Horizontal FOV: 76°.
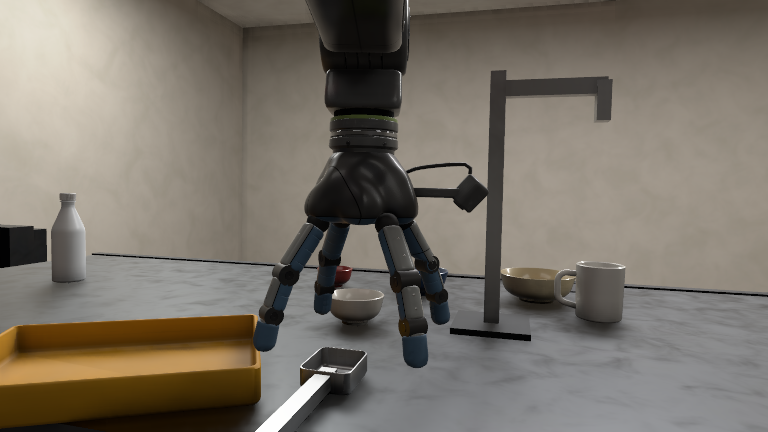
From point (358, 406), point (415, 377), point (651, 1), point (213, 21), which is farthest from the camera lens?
point (213, 21)

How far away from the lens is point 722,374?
0.611 metres

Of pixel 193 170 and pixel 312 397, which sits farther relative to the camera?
pixel 193 170

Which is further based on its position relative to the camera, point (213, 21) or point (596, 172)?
point (213, 21)

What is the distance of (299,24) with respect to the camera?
6.675 m

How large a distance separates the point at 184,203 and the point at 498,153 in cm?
560.9

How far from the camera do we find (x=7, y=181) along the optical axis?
12.340ft

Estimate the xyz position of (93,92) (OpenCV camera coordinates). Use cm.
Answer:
(-264.3, -112.4, 449.9)

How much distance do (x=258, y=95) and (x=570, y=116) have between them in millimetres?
4114

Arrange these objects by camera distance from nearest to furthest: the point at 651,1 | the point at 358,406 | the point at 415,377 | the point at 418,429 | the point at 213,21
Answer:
the point at 418,429, the point at 358,406, the point at 415,377, the point at 651,1, the point at 213,21

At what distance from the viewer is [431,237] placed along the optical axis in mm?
6347

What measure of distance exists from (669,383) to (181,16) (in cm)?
622.0

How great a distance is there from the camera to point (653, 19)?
559.0 centimetres

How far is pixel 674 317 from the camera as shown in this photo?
2.930ft

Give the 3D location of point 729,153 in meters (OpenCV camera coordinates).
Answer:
(3.814, -0.690, 5.459)

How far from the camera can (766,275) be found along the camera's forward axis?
542.1 centimetres

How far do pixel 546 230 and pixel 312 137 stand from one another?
3266 millimetres

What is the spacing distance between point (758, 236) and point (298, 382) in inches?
253.10

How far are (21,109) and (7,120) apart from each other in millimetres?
151

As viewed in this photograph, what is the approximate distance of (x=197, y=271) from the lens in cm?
128.7

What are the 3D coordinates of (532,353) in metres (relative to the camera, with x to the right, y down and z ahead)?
(0.203, 0.188, 0.677)

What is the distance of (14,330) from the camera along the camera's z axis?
61.7 cm

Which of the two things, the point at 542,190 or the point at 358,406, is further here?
the point at 542,190
